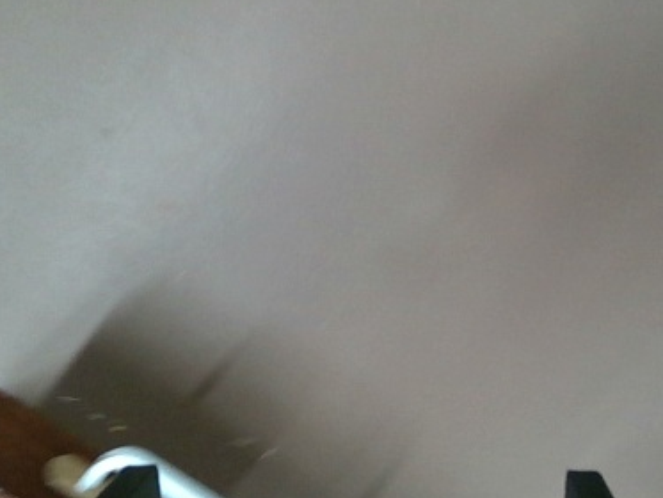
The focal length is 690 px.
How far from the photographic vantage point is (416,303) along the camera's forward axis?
551 millimetres

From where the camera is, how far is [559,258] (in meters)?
0.54

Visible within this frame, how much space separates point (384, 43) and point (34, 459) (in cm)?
35.6

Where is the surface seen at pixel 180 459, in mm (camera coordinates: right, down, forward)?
(-125, 177, 597)

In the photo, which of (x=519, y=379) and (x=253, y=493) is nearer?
(x=519, y=379)

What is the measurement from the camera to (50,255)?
557 mm

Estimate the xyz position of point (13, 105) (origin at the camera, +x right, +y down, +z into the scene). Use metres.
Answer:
(-0.231, -0.105, 0.530)

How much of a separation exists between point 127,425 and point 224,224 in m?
0.19

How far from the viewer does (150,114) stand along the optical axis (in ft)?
1.73

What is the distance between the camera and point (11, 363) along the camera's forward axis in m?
0.58

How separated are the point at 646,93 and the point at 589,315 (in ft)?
0.60

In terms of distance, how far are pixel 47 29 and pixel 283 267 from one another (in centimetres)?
24.2

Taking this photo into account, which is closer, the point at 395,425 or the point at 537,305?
the point at 537,305

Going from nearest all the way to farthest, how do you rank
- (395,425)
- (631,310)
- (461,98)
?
(461,98)
(631,310)
(395,425)

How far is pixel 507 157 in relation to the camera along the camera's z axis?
51.8cm

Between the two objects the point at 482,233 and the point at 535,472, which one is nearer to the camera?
the point at 482,233

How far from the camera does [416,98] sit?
51.2cm

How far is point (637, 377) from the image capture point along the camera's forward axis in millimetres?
558

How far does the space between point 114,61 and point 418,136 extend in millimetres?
228

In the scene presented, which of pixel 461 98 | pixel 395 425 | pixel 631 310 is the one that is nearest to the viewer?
pixel 461 98

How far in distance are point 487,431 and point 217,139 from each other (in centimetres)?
32.5

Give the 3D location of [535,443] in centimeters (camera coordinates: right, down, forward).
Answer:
(17.6, 16.8, 57.7)

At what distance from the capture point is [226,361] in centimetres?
57.4
